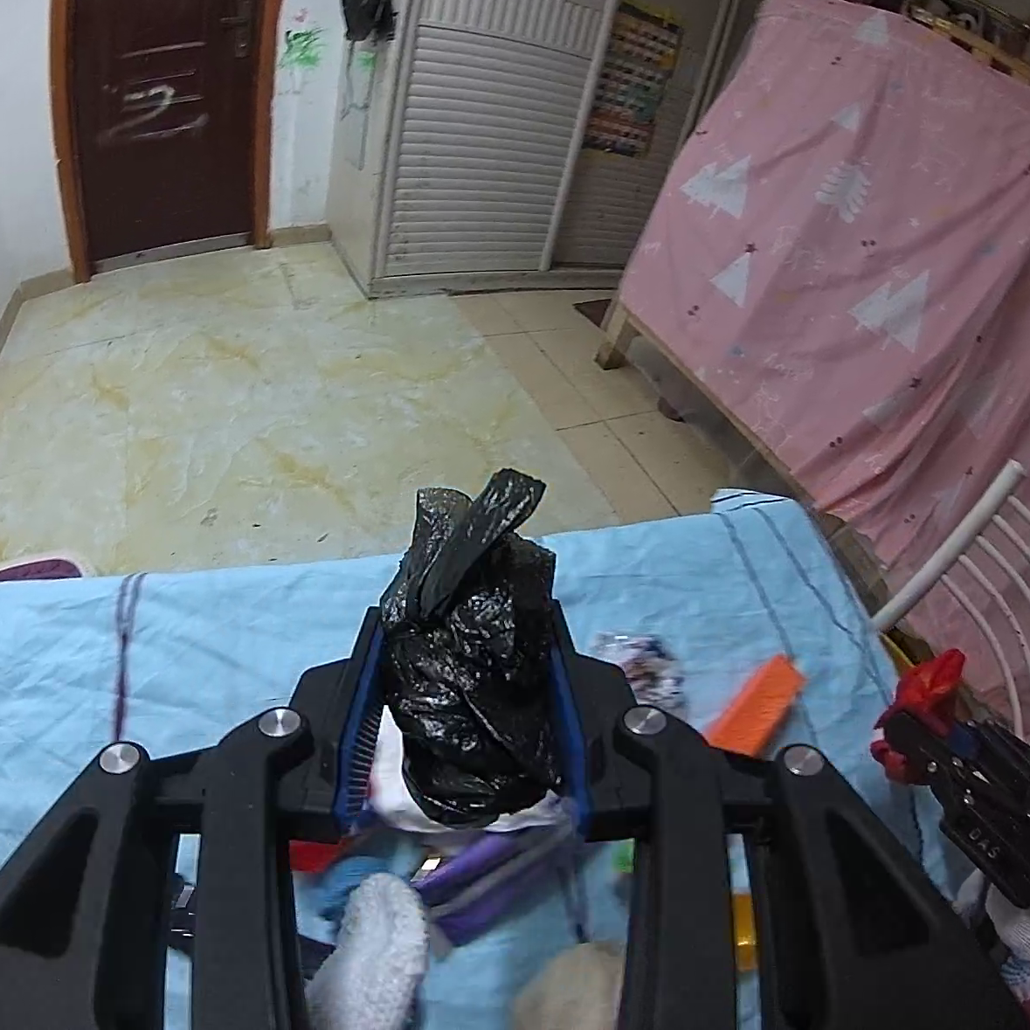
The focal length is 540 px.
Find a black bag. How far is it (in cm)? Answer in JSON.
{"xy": [465, 610], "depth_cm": 10.6}
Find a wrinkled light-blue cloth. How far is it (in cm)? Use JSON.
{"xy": [742, 582], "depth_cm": 30.6}
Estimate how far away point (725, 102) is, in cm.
112.5
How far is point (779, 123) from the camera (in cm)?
101.4
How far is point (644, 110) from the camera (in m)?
1.682
